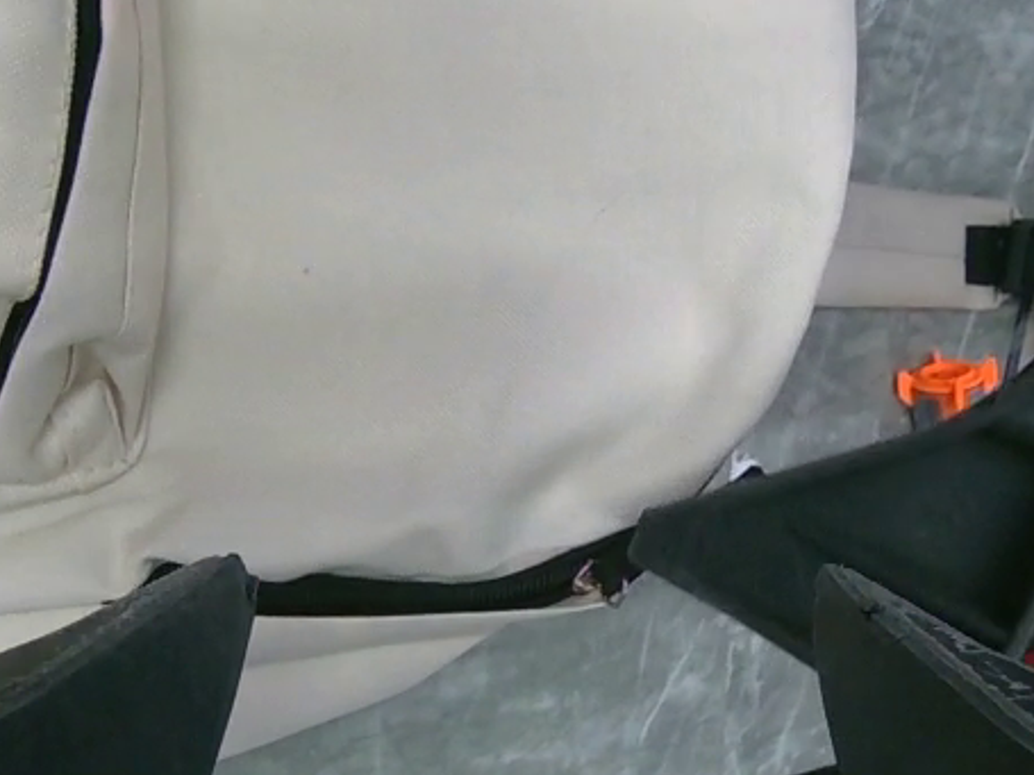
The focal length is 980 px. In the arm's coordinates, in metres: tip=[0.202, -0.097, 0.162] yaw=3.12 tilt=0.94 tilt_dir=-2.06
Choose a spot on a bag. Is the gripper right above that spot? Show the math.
Bag: pixel (171, 242)
Spot straight below the gripper: (338, 517)
Offset right in the picture ≈ -0.035 m
Offset up in the picture ≈ 0.058 m
Picture right, in the arm's axes = (cos(yaw), sin(yaw)) = (cos(3.12), sin(3.12)) = (-1.000, 0.022)
Picture up, in the arm's axes = (-sin(yaw), cos(yaw)) = (-0.022, -1.000)
Move = offset right × picture right + offset up × picture up = -0.035 × (-1.000, 0.022) + 0.058 × (-0.022, -1.000) = (0.034, -0.059) m
New position = tip + move = (0.202, -0.097) + (0.034, -0.059) = (0.236, -0.156) m
Length of the move = √(0.034² + (-0.059)²) = 0.068 m
Lined up (within 0.02 m)? 0.068 ≥ 0.02, so no
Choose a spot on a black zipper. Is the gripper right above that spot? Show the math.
Black zipper: pixel (78, 121)
Spot straight below the gripper: (338, 517)
Offset right in the picture ≈ -0.054 m
Offset up in the picture ≈ 0.076 m
Picture right, in the arm's axes = (cos(yaw), sin(yaw)) = (cos(3.12), sin(3.12)) = (-1.000, 0.022)
Picture up, in the arm's axes = (-sin(yaw), cos(yaw)) = (-0.022, -1.000)
Move = offset right × picture right + offset up × picture up = -0.054 × (-1.000, 0.022) + 0.076 × (-0.022, -1.000) = (0.052, -0.077) m
New position = tip + move = (0.202, -0.097) + (0.052, -0.077) = (0.254, -0.174) m
Length of the move = √(0.052² + (-0.077)²) = 0.093 m
Lined up (within 0.02 m)? 0.093 ≥ 0.02, so no
